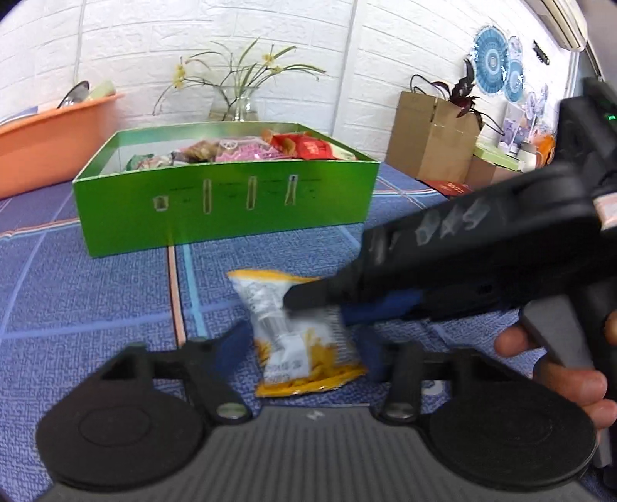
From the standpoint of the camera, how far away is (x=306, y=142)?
0.248 m

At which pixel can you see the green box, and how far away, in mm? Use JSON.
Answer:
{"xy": [224, 205], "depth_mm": 224}

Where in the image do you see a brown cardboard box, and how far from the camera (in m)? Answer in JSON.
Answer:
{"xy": [428, 139], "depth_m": 0.710}

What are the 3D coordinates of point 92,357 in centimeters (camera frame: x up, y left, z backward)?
(-5.9, 13.2, -12.2)

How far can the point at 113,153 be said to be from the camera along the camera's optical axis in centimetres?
28.2

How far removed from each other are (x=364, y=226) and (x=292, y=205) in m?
0.090

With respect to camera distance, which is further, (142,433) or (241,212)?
(241,212)

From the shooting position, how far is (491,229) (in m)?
0.072

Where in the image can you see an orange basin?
(46, 147)

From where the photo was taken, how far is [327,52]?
603 millimetres

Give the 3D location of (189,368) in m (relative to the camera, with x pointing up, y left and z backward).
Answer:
(-0.034, 0.039, -0.077)

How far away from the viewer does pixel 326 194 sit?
10.45 inches

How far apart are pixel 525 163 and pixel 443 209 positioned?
5.273 feet

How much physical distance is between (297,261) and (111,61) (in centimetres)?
62.5

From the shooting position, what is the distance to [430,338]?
183 millimetres

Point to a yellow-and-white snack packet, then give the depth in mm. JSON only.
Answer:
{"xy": [301, 340], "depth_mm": 139}

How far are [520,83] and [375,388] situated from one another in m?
1.536

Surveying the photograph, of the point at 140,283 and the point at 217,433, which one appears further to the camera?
the point at 140,283

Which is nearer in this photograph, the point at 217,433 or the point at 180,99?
the point at 217,433

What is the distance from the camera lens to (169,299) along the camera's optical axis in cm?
17.6

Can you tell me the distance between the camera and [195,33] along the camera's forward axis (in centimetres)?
44.5
